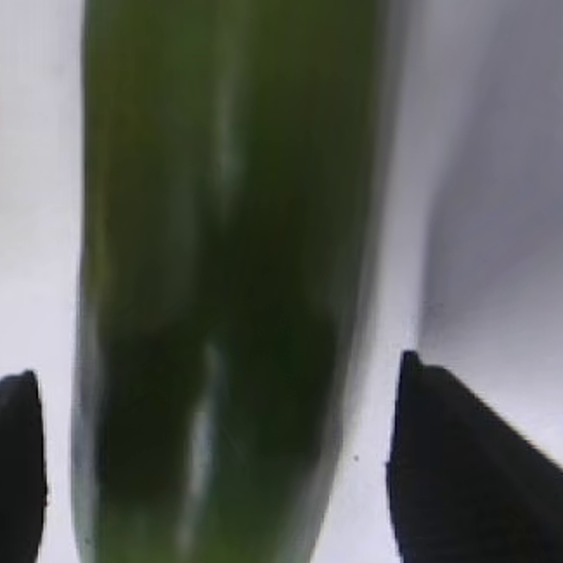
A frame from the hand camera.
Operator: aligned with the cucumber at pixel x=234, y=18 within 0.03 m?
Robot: no
